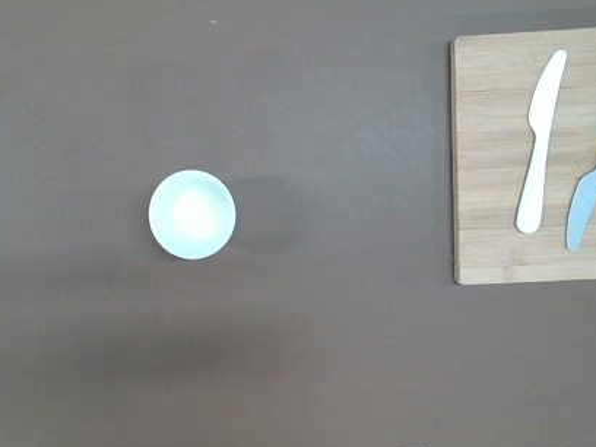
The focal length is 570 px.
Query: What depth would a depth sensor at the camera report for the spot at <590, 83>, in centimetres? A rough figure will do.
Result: 56 cm
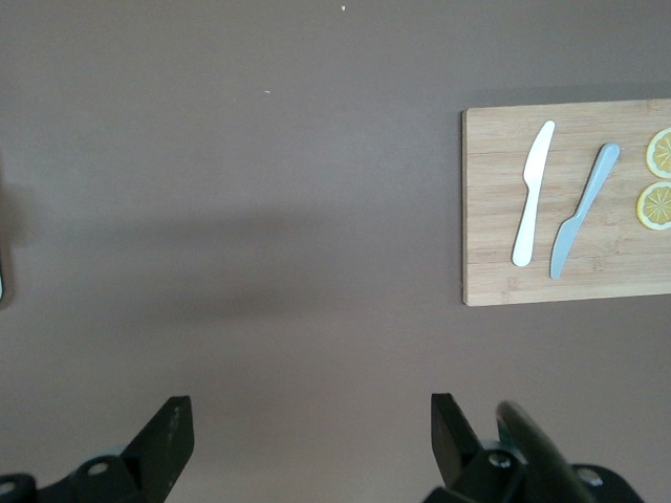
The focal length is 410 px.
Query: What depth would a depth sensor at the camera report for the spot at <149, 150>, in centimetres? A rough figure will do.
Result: 47 cm
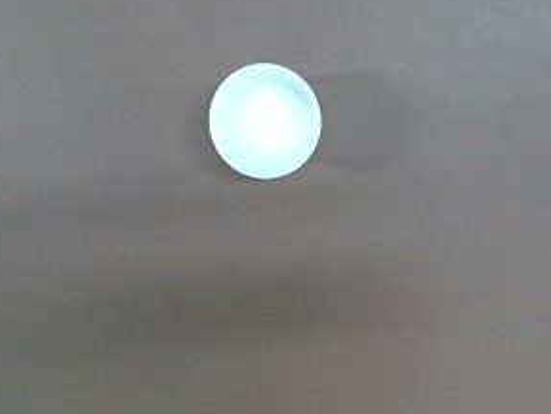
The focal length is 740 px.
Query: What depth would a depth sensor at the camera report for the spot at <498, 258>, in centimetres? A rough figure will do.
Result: 57 cm
